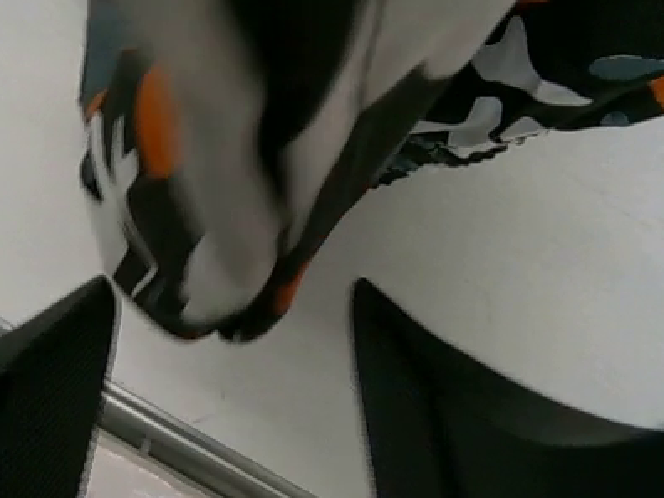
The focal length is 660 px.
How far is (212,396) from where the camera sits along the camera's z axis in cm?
26.1

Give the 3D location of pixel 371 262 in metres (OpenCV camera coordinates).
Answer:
(0.012, 0.004, 0.215)

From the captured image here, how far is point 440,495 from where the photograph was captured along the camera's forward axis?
0.257 feet

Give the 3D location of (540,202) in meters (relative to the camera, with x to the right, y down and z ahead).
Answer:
(0.060, -0.014, 0.195)

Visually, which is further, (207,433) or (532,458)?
(207,433)

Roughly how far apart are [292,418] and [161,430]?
0.061m

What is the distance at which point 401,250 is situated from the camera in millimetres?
211

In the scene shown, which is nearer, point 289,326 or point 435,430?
point 435,430

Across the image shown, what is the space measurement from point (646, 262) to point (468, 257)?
0.050 metres

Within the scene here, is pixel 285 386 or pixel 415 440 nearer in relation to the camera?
pixel 415 440

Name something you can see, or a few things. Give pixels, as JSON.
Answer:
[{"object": "shorts", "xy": [227, 57]}]

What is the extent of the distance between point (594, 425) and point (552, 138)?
0.410ft

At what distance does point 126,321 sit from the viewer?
247mm

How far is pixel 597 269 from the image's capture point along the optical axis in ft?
0.669

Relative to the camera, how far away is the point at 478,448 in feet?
0.216

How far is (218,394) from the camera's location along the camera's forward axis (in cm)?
25.9

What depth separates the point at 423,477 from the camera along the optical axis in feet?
0.282

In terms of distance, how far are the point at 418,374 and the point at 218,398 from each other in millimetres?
183
